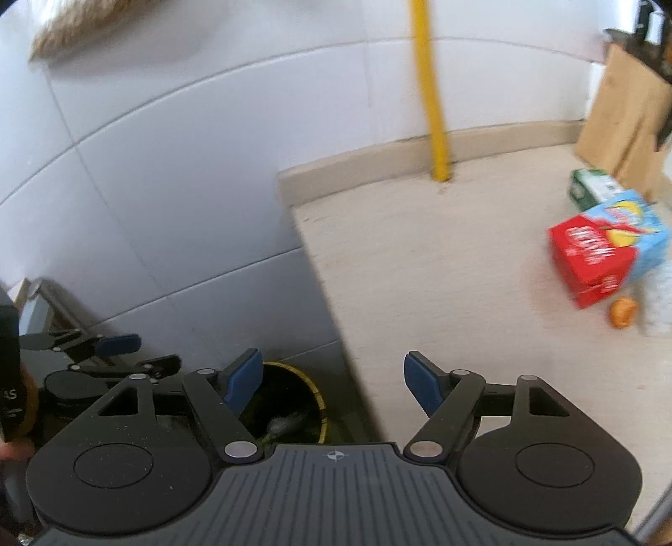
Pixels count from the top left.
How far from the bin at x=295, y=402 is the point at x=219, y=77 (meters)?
0.571 meters

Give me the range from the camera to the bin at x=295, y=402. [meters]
0.604 meters

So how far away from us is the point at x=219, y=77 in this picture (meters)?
0.238 meters

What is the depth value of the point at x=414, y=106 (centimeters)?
32.1 centimeters

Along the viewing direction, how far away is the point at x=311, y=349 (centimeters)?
58.9 centimeters

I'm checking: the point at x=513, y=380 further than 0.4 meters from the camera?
no

